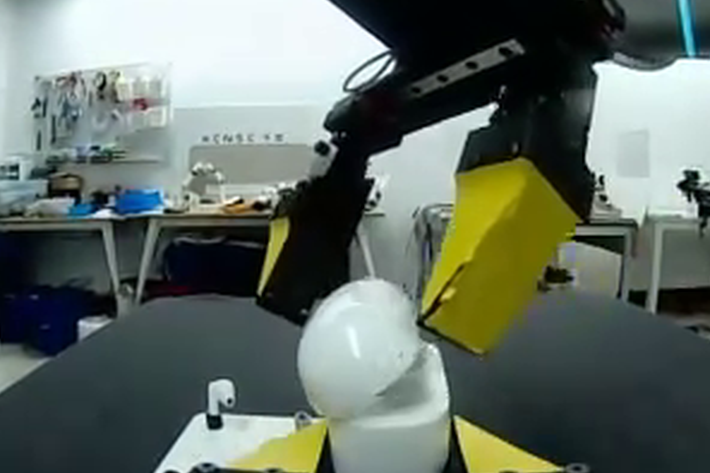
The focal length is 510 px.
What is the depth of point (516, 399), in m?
0.375
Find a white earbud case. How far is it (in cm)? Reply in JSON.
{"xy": [382, 433], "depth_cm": 9.5}
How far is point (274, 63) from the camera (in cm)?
299.3
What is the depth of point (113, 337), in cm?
49.3
